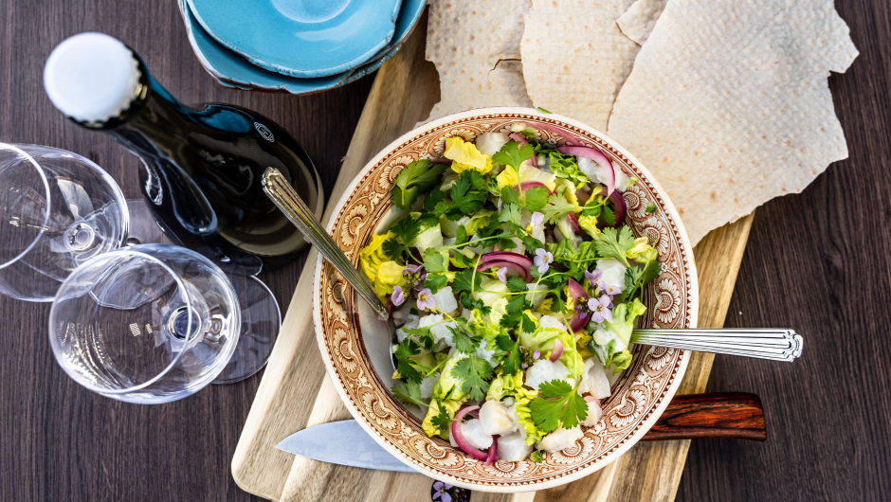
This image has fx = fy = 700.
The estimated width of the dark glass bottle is 0.096 meters.
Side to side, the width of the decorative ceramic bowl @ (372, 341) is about 0.246 meters.
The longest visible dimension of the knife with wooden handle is 0.356 meters.
